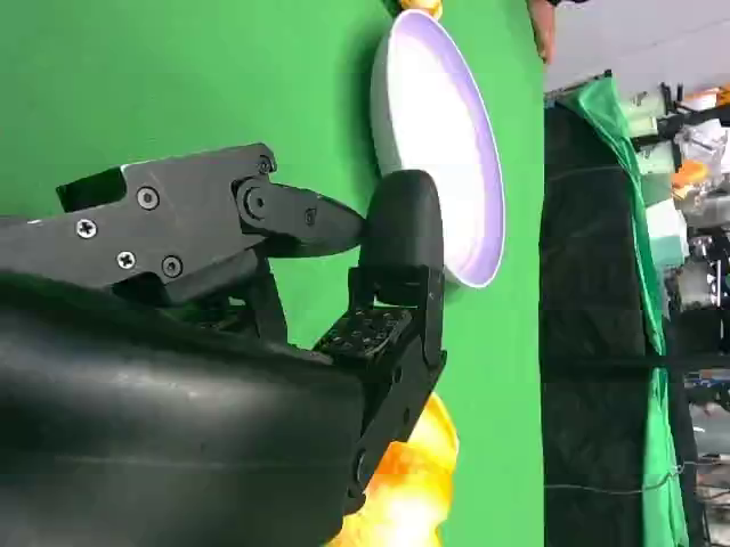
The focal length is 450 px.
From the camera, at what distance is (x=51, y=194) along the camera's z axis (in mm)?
131

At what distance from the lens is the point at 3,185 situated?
4.80 inches

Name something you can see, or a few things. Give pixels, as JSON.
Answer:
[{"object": "plate", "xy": [439, 141]}]

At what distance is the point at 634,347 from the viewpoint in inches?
38.47
